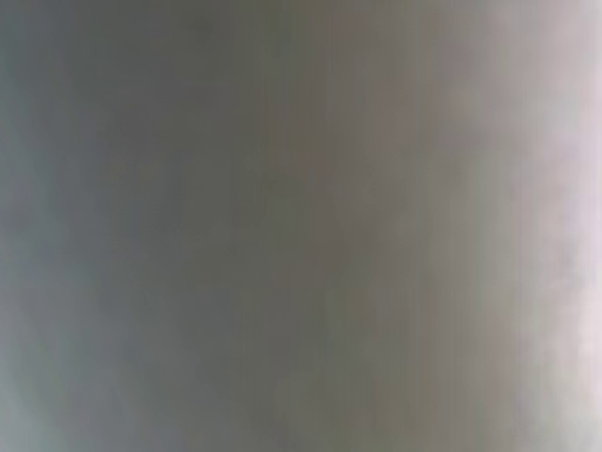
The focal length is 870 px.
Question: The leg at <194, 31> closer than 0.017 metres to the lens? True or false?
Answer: false

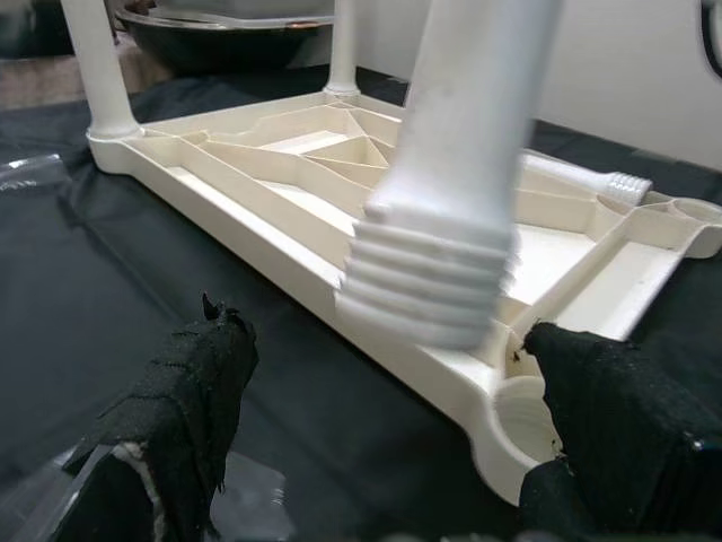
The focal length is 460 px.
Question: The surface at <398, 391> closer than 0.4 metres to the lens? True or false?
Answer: true

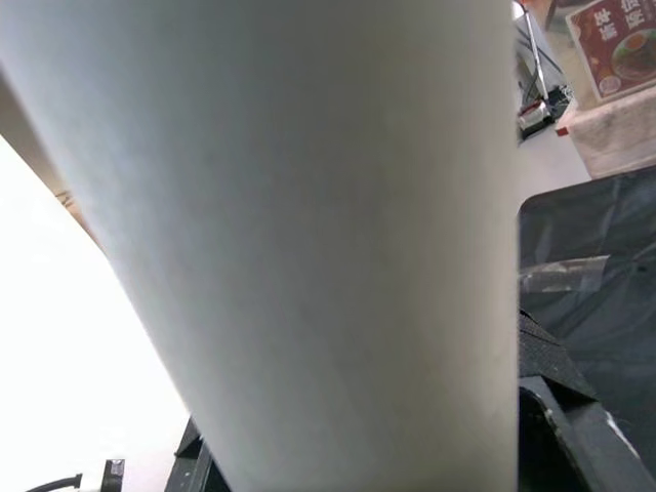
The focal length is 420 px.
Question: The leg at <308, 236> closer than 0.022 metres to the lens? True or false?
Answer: false

